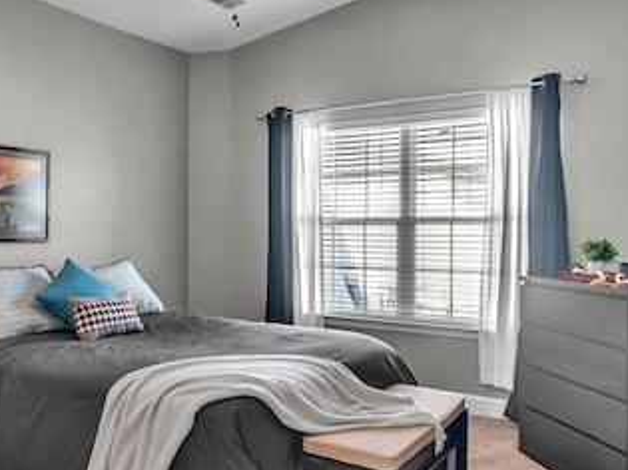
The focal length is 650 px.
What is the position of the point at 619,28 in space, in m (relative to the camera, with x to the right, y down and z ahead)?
(1.75, -1.20, 4.00)

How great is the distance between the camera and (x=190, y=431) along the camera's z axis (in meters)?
2.05

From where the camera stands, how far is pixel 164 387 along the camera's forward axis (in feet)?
7.20

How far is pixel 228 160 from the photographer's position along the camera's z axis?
5.28 meters

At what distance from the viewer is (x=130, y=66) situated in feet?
15.6

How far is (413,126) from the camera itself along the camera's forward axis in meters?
4.59

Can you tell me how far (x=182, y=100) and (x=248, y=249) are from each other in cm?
137

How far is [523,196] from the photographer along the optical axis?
422 centimetres

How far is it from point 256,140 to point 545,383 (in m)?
2.78

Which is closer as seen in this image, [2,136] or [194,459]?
[194,459]

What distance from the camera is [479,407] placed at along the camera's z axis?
440cm

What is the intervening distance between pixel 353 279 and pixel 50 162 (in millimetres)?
2307

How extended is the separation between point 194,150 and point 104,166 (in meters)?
1.00

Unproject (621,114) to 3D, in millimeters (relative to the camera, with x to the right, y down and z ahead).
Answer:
(1763, -704, 3997)

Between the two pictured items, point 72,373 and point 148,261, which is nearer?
point 72,373

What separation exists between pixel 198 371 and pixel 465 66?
2.96 meters

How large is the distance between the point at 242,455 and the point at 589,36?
3328mm

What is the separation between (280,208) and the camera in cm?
492

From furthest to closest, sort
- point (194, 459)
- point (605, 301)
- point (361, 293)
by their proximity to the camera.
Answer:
1. point (361, 293)
2. point (605, 301)
3. point (194, 459)

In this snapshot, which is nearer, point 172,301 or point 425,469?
point 425,469

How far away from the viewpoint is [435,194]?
4.55 metres

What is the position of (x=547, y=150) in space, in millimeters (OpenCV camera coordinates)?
(1379, -511, 4074)

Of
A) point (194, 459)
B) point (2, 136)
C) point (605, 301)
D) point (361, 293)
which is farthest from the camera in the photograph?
point (361, 293)
